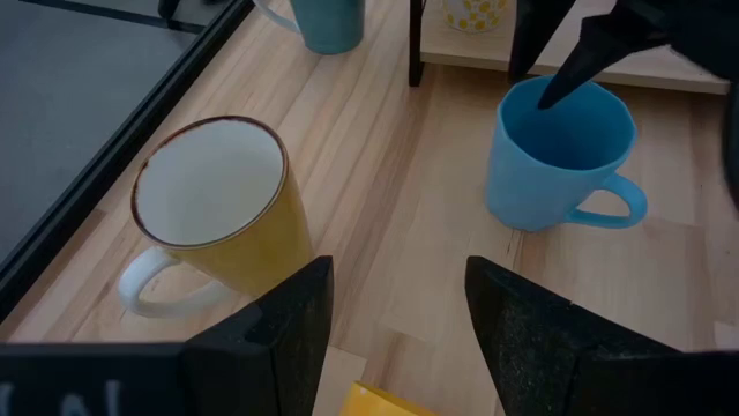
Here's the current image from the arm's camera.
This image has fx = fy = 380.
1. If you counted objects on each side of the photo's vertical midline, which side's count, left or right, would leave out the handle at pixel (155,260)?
right
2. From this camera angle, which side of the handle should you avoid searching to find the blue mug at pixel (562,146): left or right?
left
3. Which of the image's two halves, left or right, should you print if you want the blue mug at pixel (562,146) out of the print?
left
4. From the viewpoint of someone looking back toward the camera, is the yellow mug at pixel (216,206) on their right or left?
right
